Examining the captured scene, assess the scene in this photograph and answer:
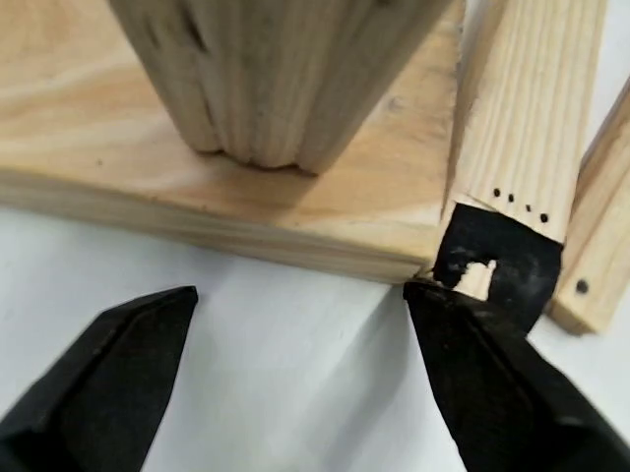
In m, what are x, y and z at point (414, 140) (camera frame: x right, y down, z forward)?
(0.031, -0.036, 0.087)

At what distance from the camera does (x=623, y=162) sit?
0.360 feet

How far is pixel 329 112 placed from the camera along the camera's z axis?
0.184 ft

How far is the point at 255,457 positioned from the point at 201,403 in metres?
0.02

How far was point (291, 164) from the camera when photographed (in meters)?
0.08

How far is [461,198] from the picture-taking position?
0.10 meters

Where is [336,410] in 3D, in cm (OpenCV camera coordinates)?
(0.9, 4.8, 9.8)

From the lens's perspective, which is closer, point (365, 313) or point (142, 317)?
point (142, 317)

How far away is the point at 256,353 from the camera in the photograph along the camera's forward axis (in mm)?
101

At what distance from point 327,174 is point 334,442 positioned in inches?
3.27

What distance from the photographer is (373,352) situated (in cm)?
10.2

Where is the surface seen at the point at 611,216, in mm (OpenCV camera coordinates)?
(107, -16, 105)

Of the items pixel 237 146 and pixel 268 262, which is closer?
pixel 237 146

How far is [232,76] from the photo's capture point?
0.05 meters

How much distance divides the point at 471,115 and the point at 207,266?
0.11 meters

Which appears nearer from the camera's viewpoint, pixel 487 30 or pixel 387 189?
pixel 387 189

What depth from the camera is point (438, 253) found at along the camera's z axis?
93mm

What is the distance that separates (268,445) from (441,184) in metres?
0.10

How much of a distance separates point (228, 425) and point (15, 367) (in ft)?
0.24

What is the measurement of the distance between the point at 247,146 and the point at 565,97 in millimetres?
120

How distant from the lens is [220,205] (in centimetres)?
7.7
